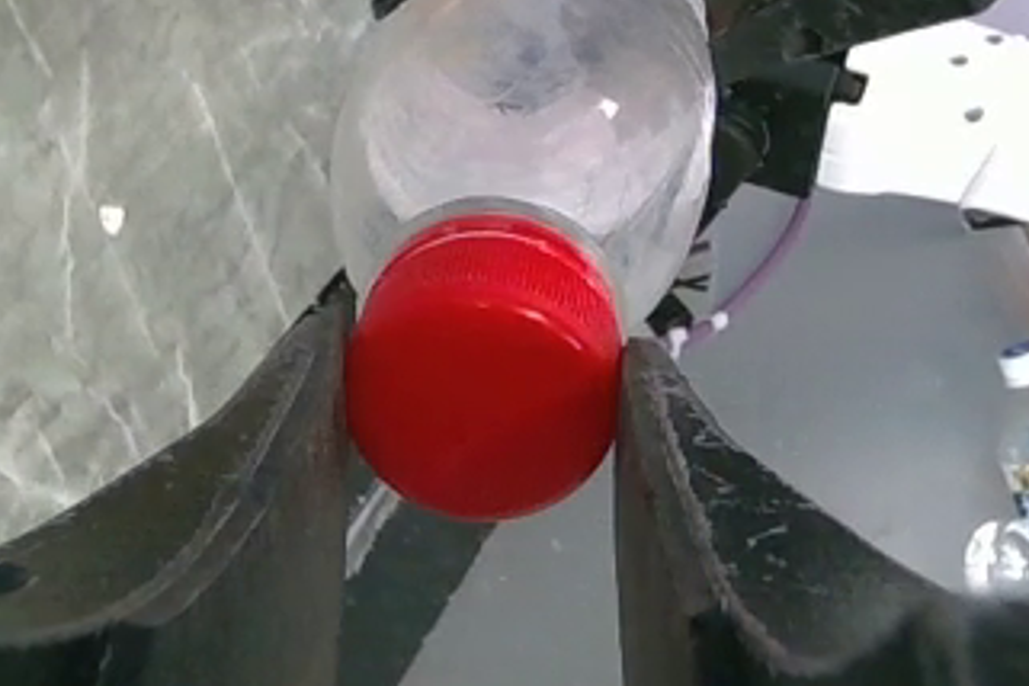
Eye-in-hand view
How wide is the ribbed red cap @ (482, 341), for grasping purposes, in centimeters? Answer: It's about 3 cm across.
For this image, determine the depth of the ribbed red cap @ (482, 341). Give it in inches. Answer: It's about 5 in away.
